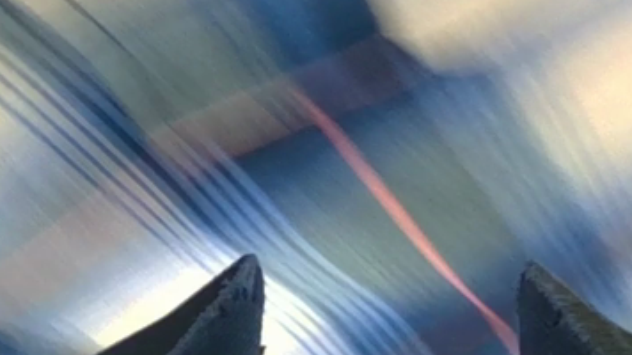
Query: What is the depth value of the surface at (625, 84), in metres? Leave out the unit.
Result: 0.185
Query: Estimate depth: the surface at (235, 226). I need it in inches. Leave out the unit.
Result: 7.6
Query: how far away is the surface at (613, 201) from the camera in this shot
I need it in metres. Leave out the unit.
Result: 0.211
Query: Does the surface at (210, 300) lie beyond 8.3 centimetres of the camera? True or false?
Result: true
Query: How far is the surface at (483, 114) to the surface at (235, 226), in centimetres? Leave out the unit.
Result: 6.8
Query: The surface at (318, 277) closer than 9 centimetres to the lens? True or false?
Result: false
